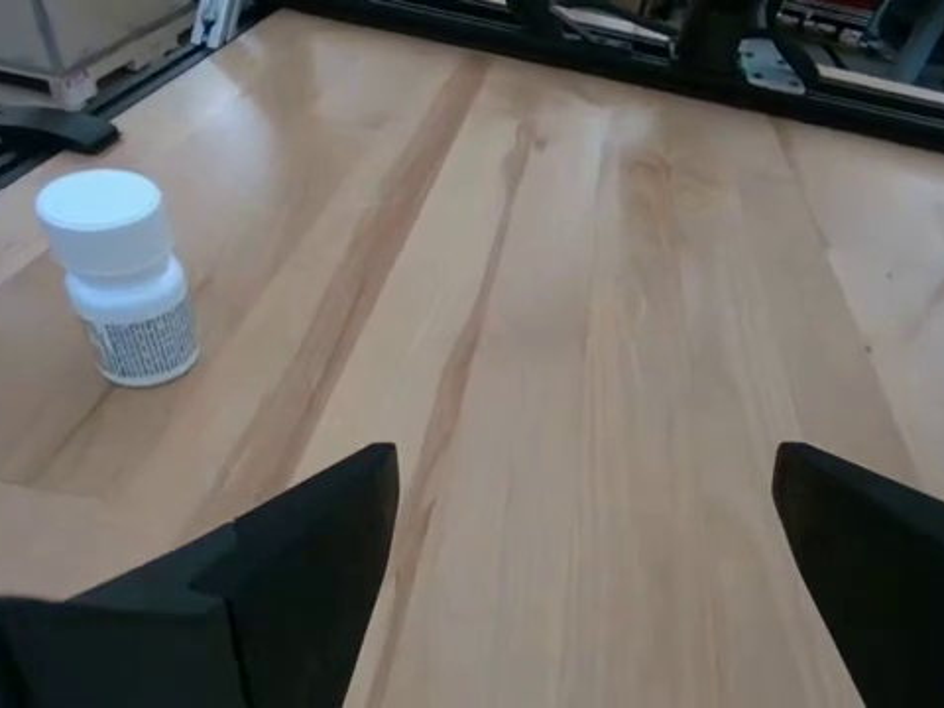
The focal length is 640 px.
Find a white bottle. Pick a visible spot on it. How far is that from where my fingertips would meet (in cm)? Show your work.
Where the fingertips would meet: at (585, 463), depth ≈ 10.9 cm
White bottle: at (99, 205), depth ≈ 18.7 cm
Forward = object depth − fingertip depth = 18.7 − 10.9 = 7.8 cm
Right of the fingertips ≈ -13.6 cm
Down from the fingertips ≈ -6.3 cm
Total distance = √(forward² + right² + down²) = √(7.8² + (-13.6)² + (-6.3)²) = 16.9 cm
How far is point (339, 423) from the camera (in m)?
0.23
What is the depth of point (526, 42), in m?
0.51
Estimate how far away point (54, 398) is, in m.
0.21
